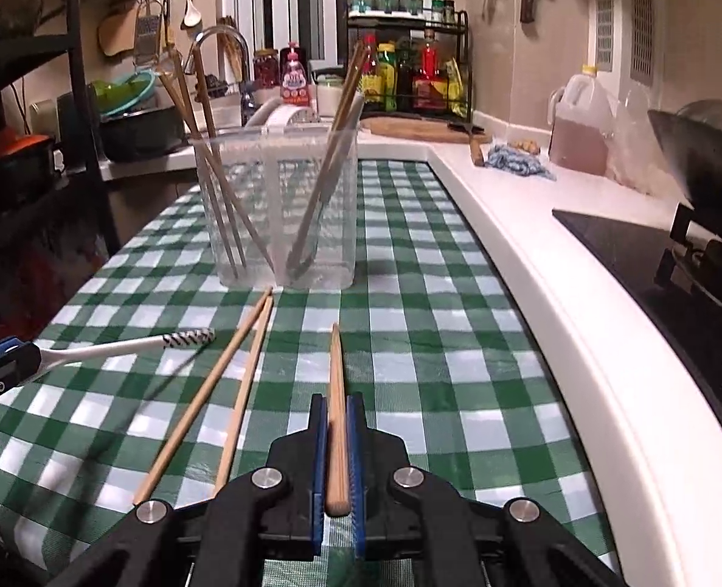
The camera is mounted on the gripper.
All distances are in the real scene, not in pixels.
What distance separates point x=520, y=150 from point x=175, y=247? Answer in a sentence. The segment joining point x=520, y=150 and point x=175, y=247 has a length of 0.781 m.
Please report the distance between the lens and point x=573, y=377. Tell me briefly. Judging by eye, point x=573, y=377 is 0.215 m from the camera.
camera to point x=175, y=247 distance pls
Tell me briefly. Measured from the camera, point x=175, y=247 is 0.440 m away.
